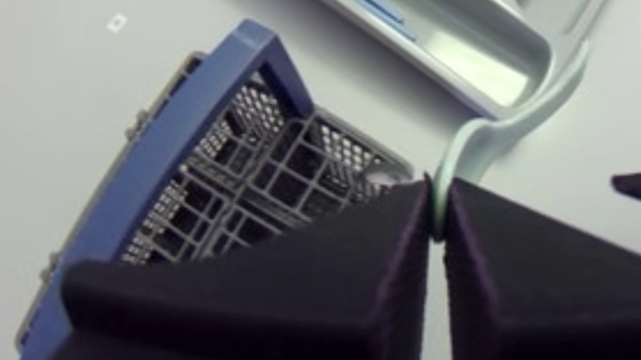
Work out how far the spot at column 312, row 199 is from the camera's viewpoint. A rough figure will do. Say it as you would aloud.
Answer:
Twenty-seven centimetres.
Length of the straight line joining the grey plastic drawer organizer seen at column 483, row 63 and the spot at column 231, row 93? A rough figure will do. Say it as you would aloud.
Answer:
Twenty-eight centimetres.
how far the spot at column 549, row 81 from the spot at column 24, row 261
A rough figure will do. Say it as you would aloud.
Answer:
Forty-six centimetres.
